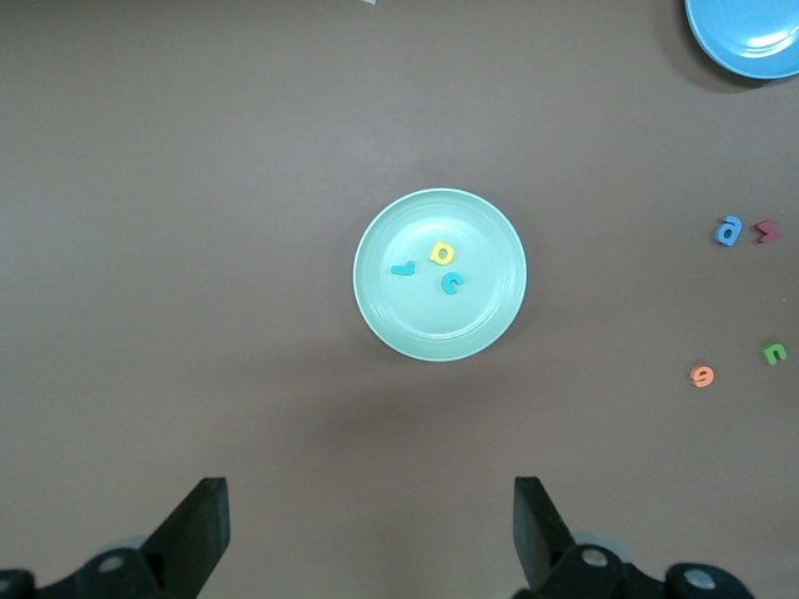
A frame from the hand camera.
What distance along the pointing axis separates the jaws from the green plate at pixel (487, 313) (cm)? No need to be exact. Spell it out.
forty-one centimetres
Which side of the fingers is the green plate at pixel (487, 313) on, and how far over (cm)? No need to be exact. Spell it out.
right: eleven centimetres
